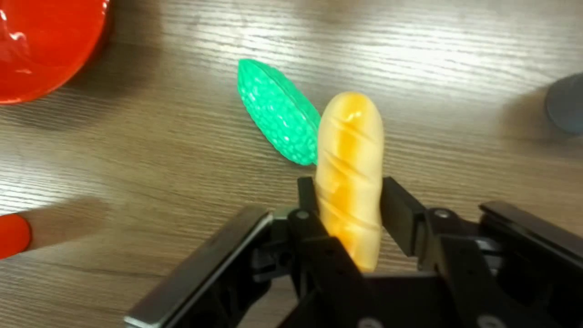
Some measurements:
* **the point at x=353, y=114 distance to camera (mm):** 148
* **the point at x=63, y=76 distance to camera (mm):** 235
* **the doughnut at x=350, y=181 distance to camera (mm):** 148
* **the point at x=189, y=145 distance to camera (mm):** 284
